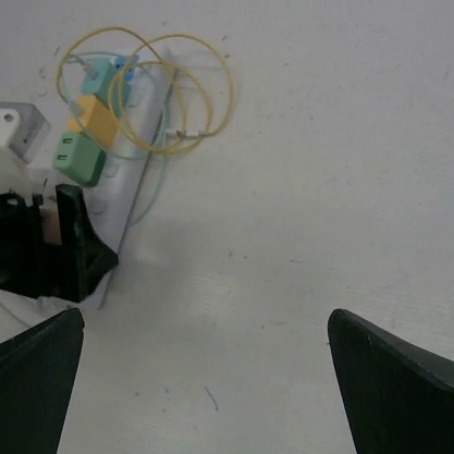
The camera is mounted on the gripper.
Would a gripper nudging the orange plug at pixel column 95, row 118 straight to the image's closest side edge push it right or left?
left

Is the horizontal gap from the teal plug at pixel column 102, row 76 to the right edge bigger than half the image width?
yes

